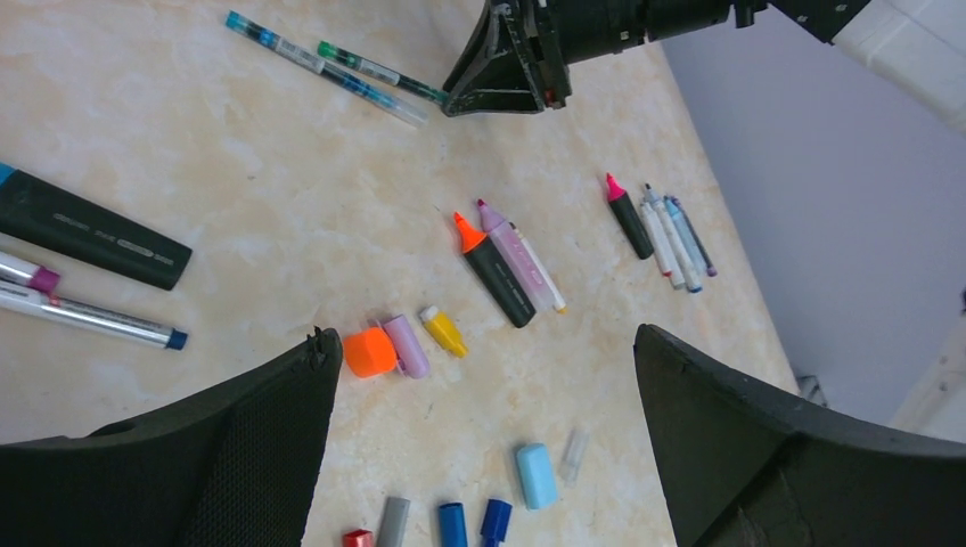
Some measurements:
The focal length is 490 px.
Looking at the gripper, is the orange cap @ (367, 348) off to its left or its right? left
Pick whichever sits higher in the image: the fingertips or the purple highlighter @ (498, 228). the purple highlighter @ (498, 228)
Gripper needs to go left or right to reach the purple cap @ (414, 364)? left
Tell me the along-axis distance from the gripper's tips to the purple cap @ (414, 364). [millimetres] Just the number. 69
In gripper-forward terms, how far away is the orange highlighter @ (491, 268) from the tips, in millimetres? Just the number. 158
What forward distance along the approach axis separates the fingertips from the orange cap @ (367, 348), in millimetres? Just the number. 62
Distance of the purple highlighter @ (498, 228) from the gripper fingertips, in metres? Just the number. 0.242
